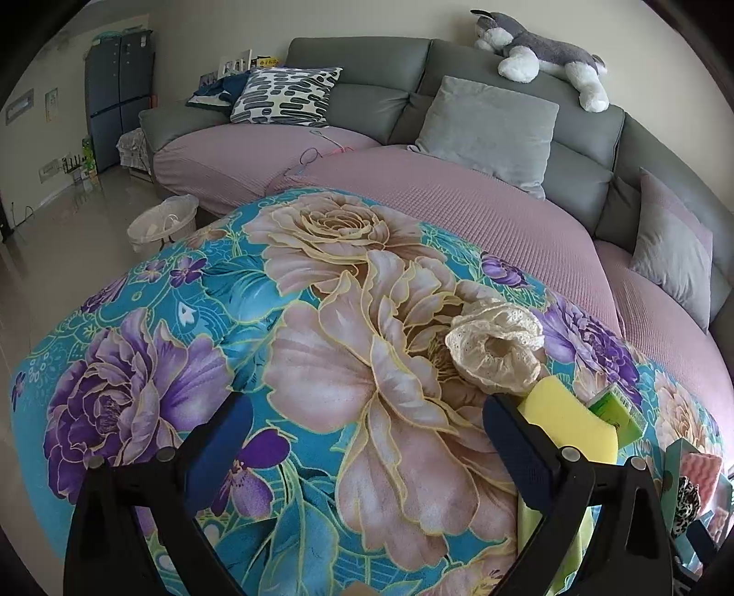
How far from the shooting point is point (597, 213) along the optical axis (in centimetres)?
64.1

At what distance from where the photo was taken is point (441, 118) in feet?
2.149

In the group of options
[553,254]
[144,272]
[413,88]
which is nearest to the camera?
[144,272]

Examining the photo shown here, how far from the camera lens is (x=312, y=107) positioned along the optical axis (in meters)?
0.823

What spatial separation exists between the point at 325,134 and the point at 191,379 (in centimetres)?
86.5

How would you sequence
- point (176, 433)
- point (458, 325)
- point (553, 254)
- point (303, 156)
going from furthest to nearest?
1. point (303, 156)
2. point (553, 254)
3. point (458, 325)
4. point (176, 433)

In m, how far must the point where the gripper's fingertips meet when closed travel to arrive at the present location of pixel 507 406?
0.065

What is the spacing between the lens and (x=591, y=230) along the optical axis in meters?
0.677

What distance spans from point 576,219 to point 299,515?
0.996 meters

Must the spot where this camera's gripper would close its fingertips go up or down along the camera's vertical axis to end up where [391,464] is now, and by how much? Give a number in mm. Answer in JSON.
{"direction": "down", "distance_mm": 65}

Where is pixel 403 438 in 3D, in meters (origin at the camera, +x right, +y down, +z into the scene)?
(0.026, 0.086, 0.184)

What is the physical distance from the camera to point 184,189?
0.728 meters

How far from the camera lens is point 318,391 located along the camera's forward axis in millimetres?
198

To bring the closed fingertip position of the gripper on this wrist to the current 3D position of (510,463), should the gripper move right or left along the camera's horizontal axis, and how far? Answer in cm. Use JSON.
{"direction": "right", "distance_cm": 5.2}

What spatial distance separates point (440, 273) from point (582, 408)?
20.5cm

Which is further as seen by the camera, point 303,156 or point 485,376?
point 303,156

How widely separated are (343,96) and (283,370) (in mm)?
1131

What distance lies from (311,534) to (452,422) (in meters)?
0.127

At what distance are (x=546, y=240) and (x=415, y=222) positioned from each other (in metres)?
0.268

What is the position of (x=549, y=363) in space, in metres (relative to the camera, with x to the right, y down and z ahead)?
(0.188, 0.049, 0.242)

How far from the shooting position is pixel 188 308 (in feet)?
0.736

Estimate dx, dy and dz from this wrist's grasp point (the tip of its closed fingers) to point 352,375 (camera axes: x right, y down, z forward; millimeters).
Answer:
(-10, 11, 79)

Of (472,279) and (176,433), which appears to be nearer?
(176,433)

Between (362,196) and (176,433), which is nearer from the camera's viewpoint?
(176,433)

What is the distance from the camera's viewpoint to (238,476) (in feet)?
0.477

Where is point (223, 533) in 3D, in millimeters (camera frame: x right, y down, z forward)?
(-88, 134, 118)

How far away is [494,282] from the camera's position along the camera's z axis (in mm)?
314
